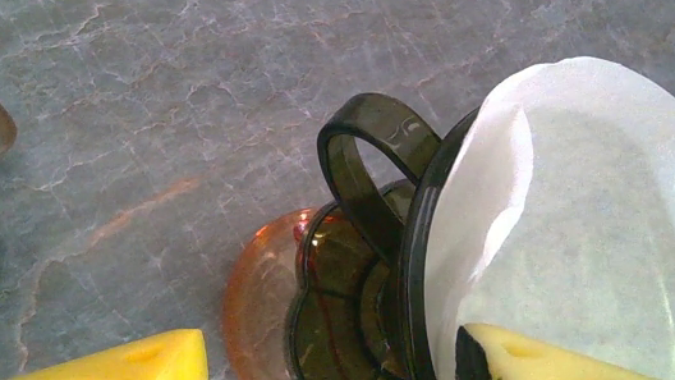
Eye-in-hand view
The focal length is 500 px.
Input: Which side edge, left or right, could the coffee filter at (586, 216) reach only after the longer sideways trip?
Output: left
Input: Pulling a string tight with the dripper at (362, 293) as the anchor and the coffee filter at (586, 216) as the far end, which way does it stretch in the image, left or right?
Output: right
